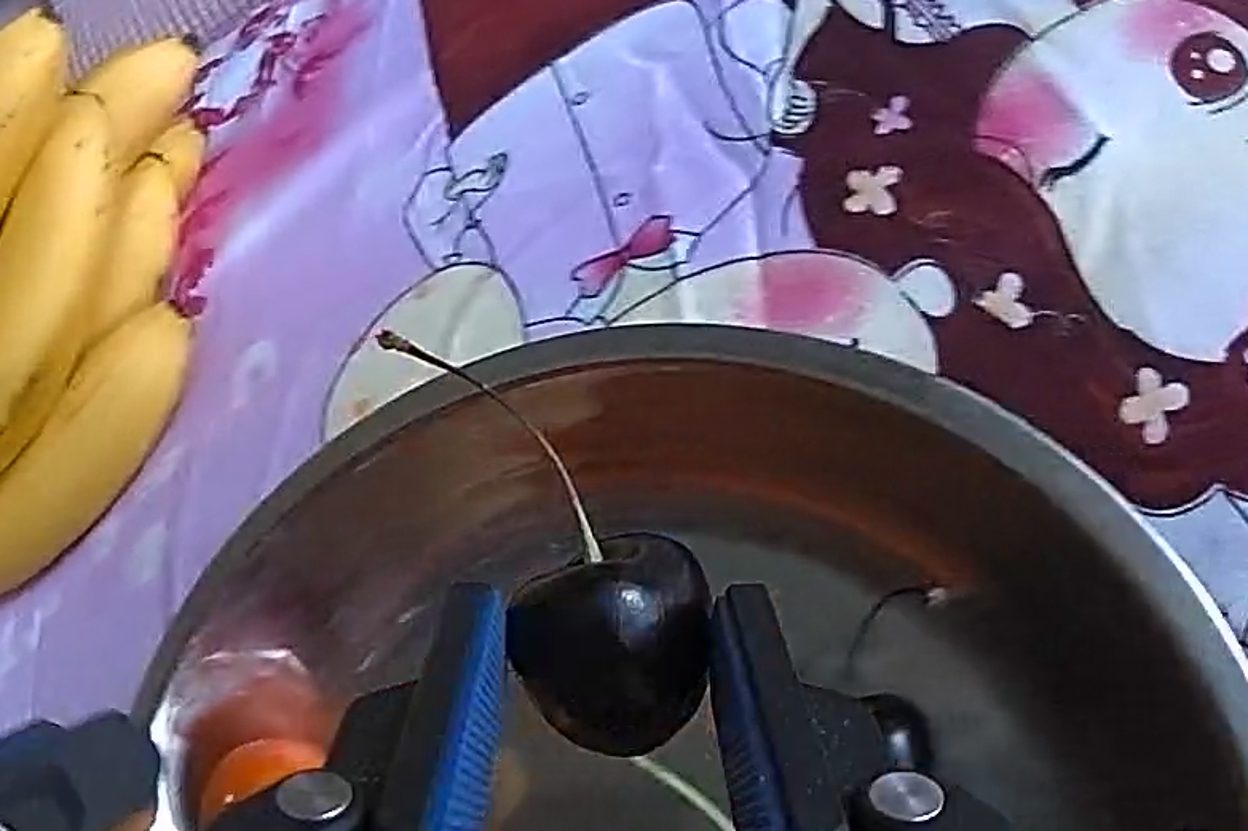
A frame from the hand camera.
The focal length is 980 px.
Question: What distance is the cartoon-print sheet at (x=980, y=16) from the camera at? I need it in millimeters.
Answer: 215 millimeters

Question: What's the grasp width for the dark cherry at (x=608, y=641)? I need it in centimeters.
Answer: 2.7 centimeters

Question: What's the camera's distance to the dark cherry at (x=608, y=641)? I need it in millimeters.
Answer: 119 millimeters

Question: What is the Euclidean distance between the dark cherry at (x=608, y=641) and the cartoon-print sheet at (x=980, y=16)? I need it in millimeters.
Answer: 177 millimeters

